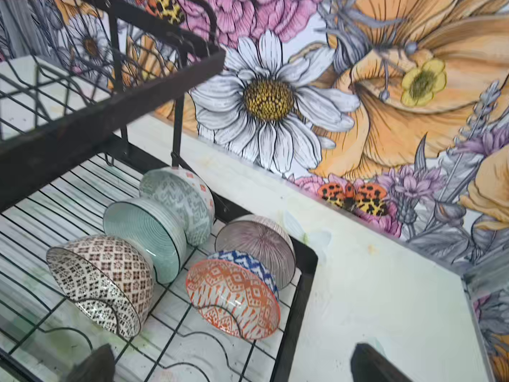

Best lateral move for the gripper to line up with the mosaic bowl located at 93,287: left.
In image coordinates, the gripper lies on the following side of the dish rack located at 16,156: right.
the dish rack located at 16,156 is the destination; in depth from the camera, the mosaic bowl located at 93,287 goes closer
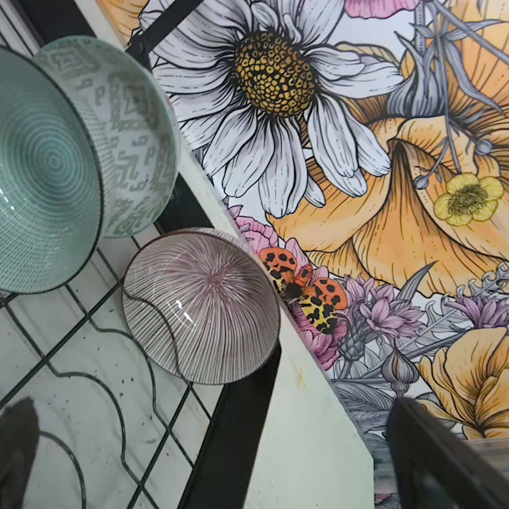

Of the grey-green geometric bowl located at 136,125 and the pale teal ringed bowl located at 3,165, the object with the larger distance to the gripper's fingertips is the grey-green geometric bowl.
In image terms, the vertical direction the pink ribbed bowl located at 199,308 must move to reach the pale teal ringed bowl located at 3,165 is up.
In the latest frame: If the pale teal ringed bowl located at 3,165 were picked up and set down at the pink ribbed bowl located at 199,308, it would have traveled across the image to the right.
